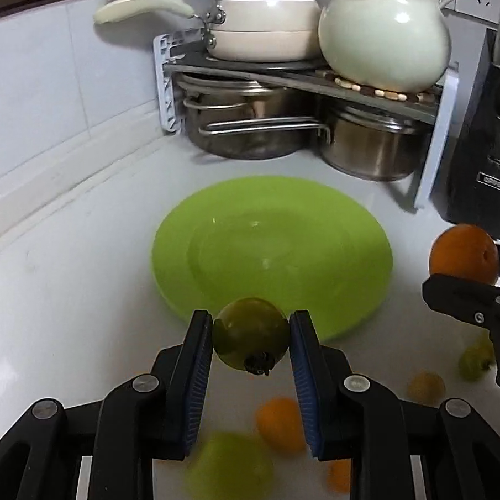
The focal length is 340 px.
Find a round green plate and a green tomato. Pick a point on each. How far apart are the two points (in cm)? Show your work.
Round green plate: at (295, 243), depth ≈ 32.9 cm
Green tomato: at (231, 468), depth ≈ 14.1 cm
Gap across the image ≈ 12.0 cm
Depth gap = 32.9 - 14.1 = 18.8 cm
Total distance = √(gap across the image² + depth gap²) = √(12.0² + 18.8²) = 22.3 cm
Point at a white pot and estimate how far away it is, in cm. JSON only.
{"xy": [384, 34], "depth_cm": 27.2}
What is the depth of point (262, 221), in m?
0.356
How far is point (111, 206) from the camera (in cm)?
38.6
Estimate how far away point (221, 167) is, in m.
0.454
